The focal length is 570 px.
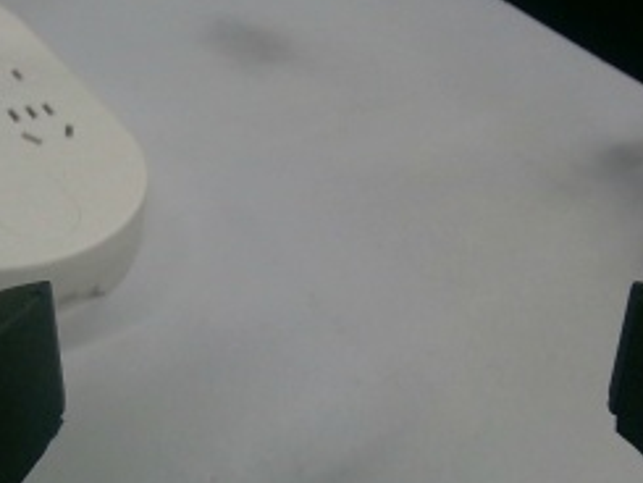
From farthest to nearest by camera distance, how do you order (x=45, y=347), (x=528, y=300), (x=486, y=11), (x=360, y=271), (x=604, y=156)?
(x=486, y=11) > (x=604, y=156) > (x=528, y=300) > (x=360, y=271) > (x=45, y=347)

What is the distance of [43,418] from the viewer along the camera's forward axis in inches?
3.08

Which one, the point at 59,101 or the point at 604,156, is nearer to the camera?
the point at 59,101

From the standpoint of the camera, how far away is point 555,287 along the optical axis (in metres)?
0.289

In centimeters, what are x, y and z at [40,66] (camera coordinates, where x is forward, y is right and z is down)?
(21.9, -11.1, -6.9)

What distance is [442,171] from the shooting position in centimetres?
33.2

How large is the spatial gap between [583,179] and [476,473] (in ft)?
0.826

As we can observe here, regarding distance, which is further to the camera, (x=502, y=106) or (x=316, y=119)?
(x=502, y=106)

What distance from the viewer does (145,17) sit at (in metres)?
0.345

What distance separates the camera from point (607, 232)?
346 mm

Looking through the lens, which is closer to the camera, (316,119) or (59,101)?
(59,101)

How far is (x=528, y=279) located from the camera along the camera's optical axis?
0.286 metres

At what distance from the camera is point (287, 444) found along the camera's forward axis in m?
0.179

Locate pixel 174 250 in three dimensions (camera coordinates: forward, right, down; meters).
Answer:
(0.221, -0.058, 0.004)

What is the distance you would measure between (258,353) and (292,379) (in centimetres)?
1.5

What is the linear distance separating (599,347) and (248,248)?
0.167 metres

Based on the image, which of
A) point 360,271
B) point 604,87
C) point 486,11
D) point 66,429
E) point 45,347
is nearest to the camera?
point 45,347

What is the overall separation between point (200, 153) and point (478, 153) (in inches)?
7.09

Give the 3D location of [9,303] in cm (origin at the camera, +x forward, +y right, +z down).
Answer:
(7.6, -4.4, 0.9)

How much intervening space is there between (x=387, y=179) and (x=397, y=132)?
0.174 ft

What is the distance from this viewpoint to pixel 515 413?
0.726 ft

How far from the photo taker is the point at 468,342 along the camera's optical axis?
0.240 meters

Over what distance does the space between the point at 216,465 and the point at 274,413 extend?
0.027 meters
